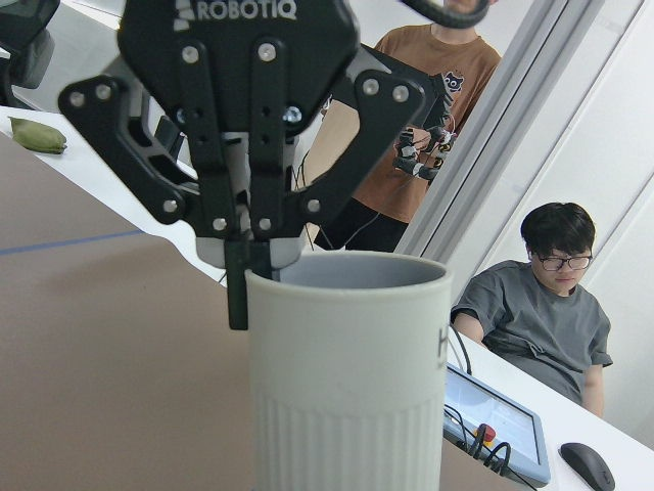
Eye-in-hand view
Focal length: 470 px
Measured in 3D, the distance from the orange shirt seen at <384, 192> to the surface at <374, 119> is 148.9 cm.
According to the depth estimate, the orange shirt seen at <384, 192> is 163.0 cm from the camera.
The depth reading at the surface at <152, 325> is 54.9 cm.
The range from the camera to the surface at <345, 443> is 14.8 cm.
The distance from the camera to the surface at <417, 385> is 15.3 cm.
